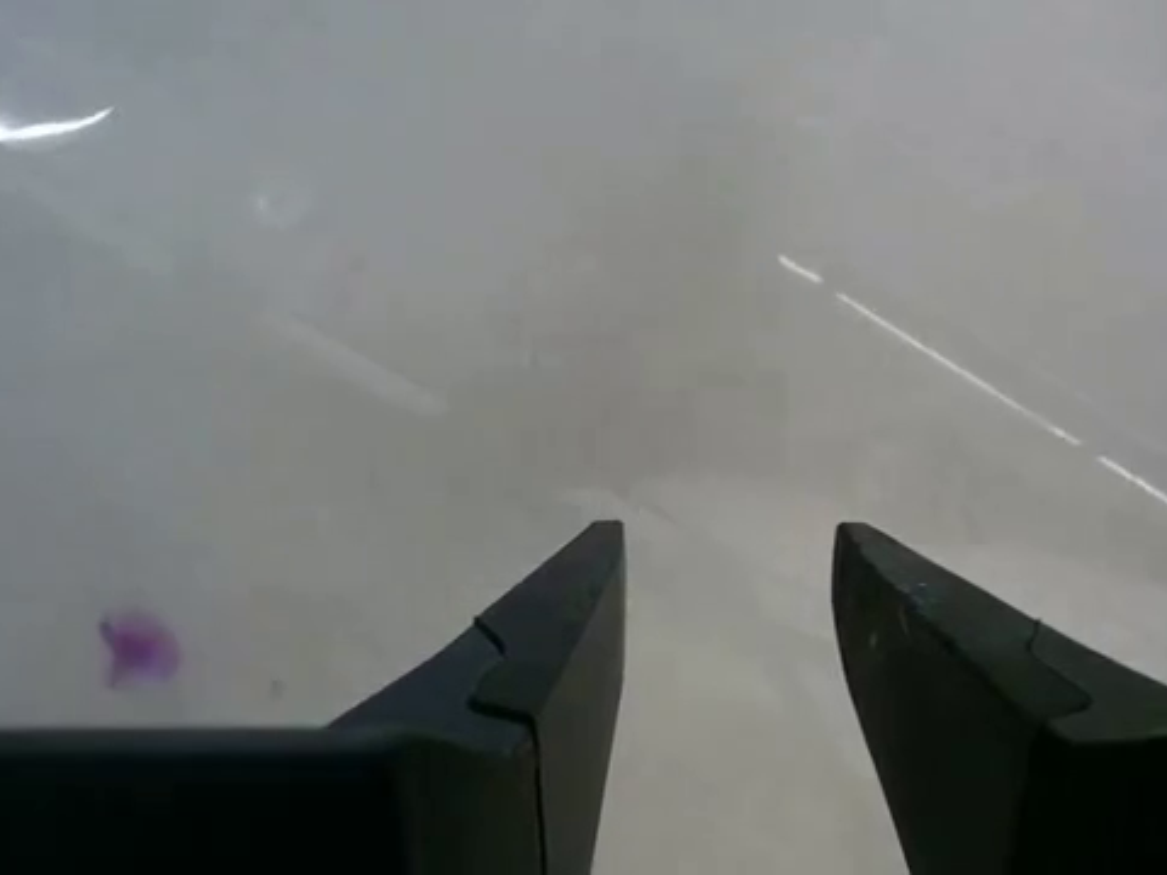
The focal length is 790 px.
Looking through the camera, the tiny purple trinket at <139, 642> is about 23.1 centimeters away.
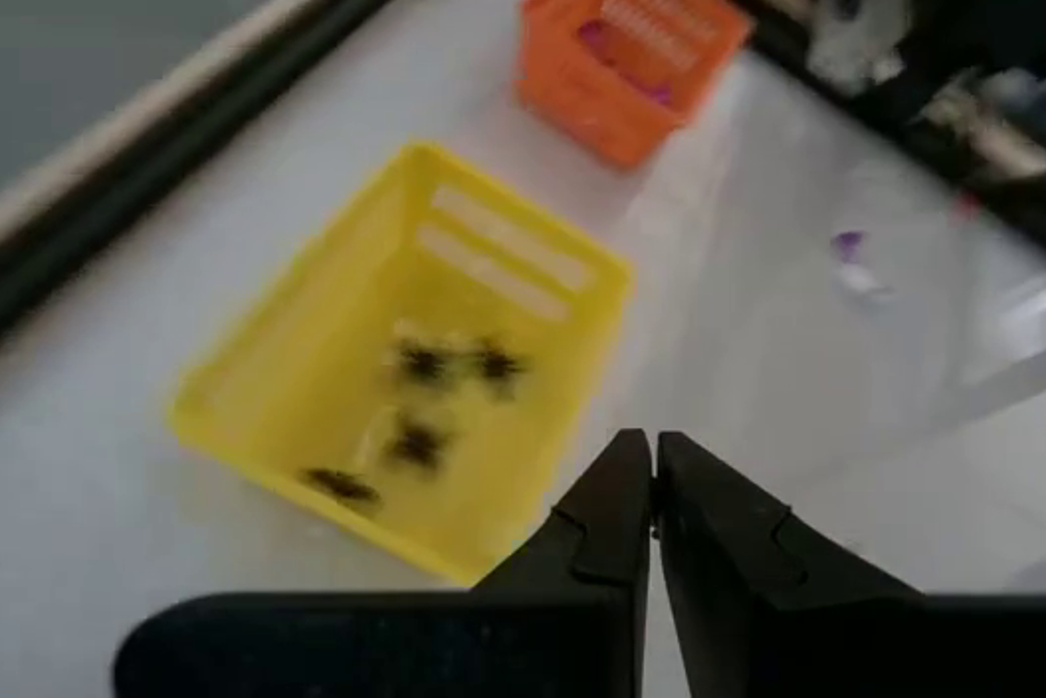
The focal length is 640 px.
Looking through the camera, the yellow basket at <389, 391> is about 26.6 centimeters away.
